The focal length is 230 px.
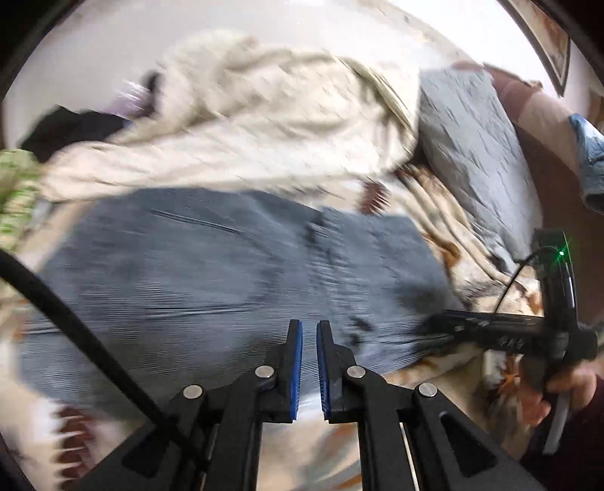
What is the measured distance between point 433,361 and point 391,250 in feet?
0.416

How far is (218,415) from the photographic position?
0.201 feet

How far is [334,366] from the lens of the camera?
0.086m

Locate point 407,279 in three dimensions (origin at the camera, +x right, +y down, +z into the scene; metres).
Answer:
(0.106, 0.015, 0.225)

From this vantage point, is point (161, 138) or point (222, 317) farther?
point (161, 138)

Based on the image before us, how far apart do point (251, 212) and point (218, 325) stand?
129 mm

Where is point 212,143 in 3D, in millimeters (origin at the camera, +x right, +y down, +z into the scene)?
(-177, -230, 368)

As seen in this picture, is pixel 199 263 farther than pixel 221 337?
Yes

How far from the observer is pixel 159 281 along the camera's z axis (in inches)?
6.26

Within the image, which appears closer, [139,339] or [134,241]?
[139,339]

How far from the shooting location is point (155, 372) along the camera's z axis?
119 mm

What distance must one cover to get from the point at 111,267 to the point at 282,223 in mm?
173

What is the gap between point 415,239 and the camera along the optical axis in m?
0.286

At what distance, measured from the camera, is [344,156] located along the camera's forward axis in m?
0.449

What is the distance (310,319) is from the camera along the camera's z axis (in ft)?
0.573

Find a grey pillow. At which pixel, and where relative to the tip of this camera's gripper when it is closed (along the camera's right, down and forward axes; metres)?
(475, 151), offset (0.422, -0.318, 0.278)

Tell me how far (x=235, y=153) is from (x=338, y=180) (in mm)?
202

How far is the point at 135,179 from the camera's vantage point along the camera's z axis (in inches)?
11.79
